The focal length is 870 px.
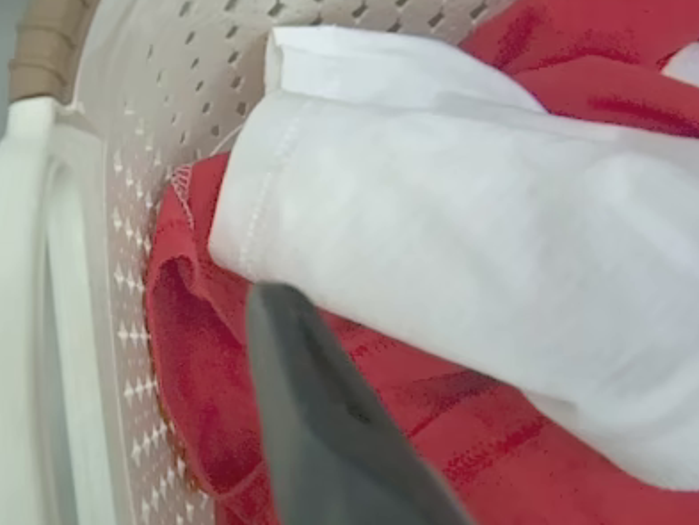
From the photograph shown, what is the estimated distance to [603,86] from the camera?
23.0 centimetres

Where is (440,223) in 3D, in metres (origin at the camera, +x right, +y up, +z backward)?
(0.017, 0.008, -0.190)

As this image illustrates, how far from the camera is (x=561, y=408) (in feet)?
0.596

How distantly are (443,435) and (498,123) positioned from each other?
6.8 centimetres

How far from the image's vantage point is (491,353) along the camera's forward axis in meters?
0.183

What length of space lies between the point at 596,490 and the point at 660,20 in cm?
11.7

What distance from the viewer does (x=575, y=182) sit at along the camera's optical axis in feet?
0.631

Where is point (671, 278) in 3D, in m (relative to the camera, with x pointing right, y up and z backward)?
(0.058, -0.003, -0.186)

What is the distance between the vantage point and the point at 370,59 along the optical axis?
21.3 centimetres

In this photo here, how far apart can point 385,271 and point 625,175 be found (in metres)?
0.049

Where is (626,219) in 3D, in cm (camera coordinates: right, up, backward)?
(5.1, 0.8, -18.9)

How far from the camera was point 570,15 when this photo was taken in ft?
0.787

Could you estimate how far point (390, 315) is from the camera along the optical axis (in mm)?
189

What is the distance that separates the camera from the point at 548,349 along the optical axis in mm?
182

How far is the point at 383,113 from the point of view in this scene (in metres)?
0.200
